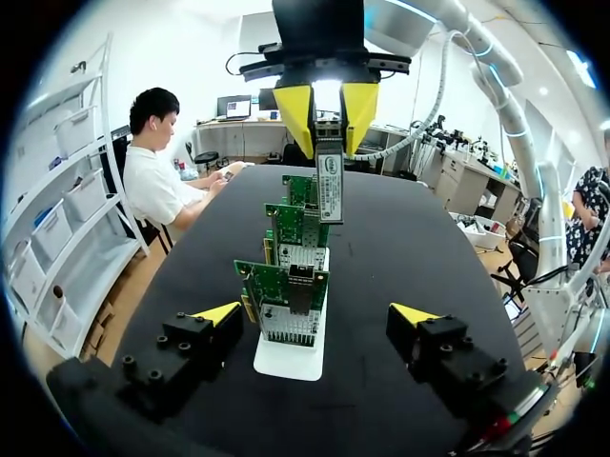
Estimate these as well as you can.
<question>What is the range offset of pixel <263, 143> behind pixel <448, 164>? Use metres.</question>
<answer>by 1.0 m</answer>
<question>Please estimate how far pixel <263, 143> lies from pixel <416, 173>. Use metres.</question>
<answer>About 2.2 m, straight-line.</answer>
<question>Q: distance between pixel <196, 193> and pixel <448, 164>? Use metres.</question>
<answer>About 2.2 m, straight-line.</answer>
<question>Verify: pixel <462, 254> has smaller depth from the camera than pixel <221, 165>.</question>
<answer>Yes.</answer>
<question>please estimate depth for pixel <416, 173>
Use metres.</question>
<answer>2.3 m.</answer>
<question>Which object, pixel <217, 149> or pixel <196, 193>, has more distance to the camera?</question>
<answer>Farther: pixel <217, 149></answer>
